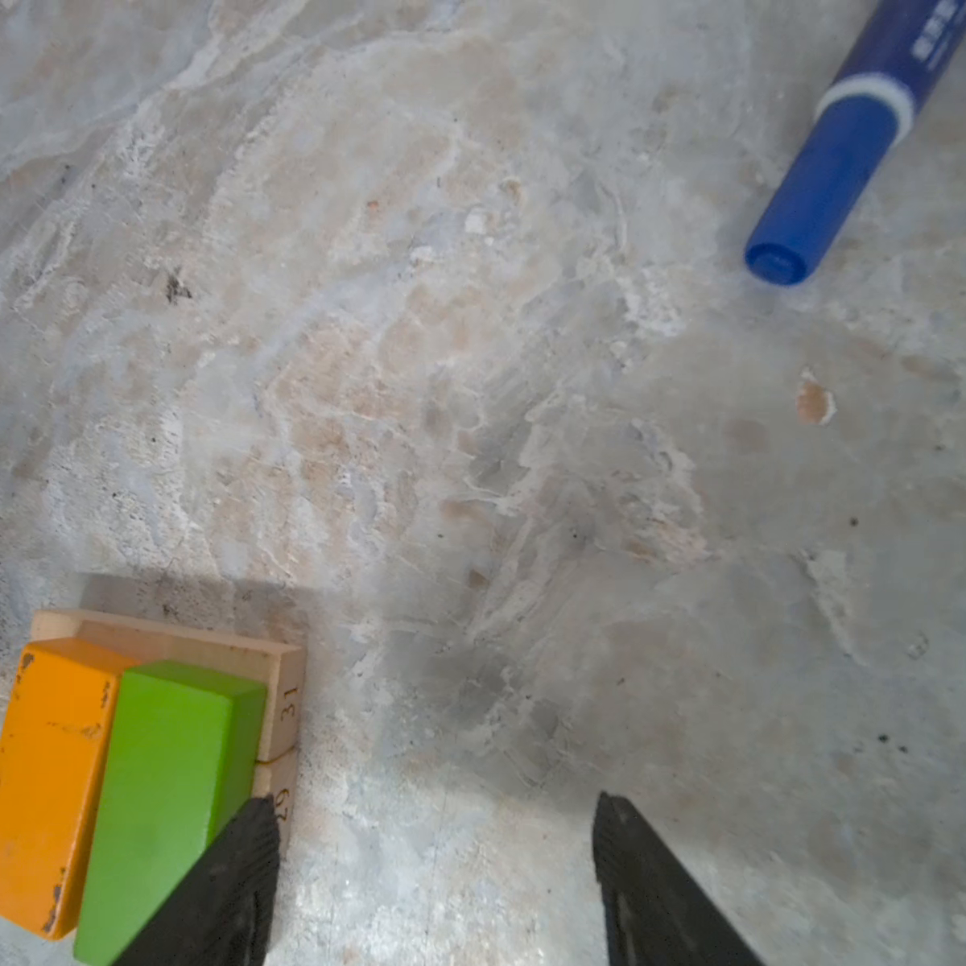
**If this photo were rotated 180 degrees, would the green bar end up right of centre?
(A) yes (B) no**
A

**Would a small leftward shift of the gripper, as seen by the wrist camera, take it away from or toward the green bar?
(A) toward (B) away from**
A

